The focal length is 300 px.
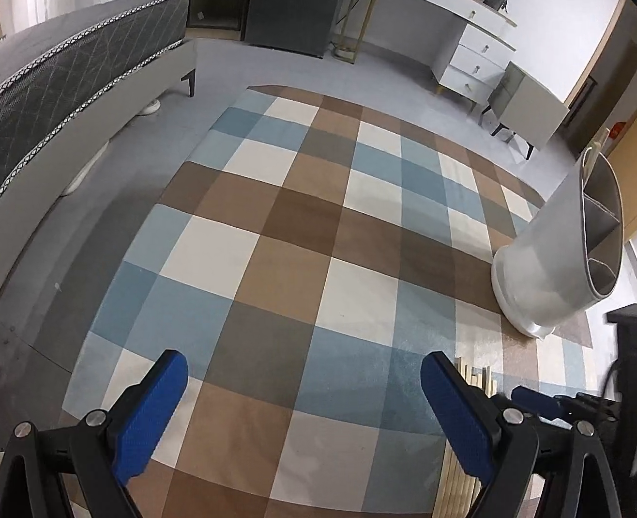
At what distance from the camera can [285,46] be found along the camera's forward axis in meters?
1.390

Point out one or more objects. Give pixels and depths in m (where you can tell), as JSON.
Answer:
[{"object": "holder", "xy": [555, 245], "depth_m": 0.193}, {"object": "chopsticks", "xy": [461, 492], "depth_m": 0.158}, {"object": "white dresser", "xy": [473, 46], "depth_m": 1.196}, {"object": "small cabinet", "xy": [526, 109], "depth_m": 1.223}, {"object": "grey bed", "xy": [13, 104]}]

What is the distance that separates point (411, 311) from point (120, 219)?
0.672 m

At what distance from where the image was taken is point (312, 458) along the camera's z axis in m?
0.160

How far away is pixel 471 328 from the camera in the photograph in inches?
9.62

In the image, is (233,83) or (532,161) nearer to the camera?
(233,83)

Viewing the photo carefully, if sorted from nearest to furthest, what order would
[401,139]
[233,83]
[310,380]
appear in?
[310,380] → [401,139] → [233,83]

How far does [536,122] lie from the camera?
125.4cm

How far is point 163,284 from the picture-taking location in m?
0.200

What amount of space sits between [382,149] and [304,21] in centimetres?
147.1

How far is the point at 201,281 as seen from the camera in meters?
0.209

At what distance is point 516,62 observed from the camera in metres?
1.399

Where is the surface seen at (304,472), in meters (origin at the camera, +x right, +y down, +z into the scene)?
(-0.007, 0.135, 0.154)

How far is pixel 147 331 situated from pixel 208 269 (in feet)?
0.219

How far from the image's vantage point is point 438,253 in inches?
11.16

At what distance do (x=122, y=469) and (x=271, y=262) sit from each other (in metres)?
0.191

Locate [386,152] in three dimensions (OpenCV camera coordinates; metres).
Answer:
(0.089, -0.136, 0.361)

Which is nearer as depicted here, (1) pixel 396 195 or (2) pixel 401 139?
(1) pixel 396 195
